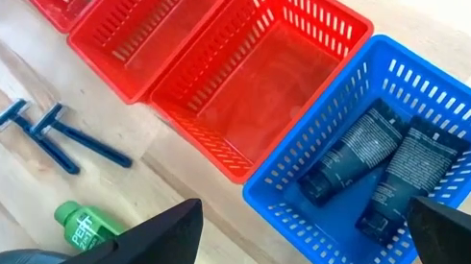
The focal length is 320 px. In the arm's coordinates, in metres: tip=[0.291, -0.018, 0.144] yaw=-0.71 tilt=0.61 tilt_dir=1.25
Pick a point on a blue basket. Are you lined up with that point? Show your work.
Blue basket: at (343, 219)
Where the gripper would land if it went straight down: (344, 221)
Offset right in the picture ~ 0.000 m
Offset up in the picture ~ 0.001 m
Picture right, in the arm's axes = (cos(yaw), sin(yaw)) = (cos(-0.71), sin(-0.71)) = (0.758, -0.652)
Picture up, in the arm's axes = (-sin(yaw), cos(yaw)) = (0.652, 0.758)
Move = offset right * picture right + offset up * picture up = 0.000 * (0.758, -0.652) + 0.001 * (0.652, 0.758) = (0.001, 0.001) m
Target = tip + move = (0.291, -0.018) + (0.001, 0.001) = (0.292, -0.017) m
Length of the move = sqrt(0.001**2 + 0.001**2) = 0.001 m
Lined up (within 0.02 m)? 0.001 < 0.02, so yes
